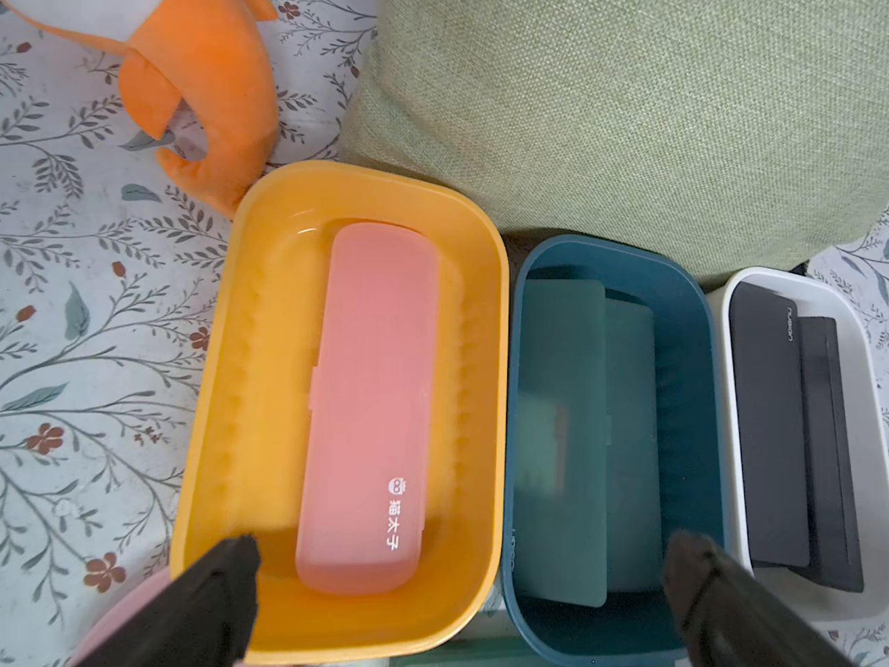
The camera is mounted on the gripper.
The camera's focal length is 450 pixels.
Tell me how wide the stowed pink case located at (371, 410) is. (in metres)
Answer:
That'd be about 0.075 metres.
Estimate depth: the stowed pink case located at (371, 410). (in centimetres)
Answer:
Maybe 28.6 centimetres.
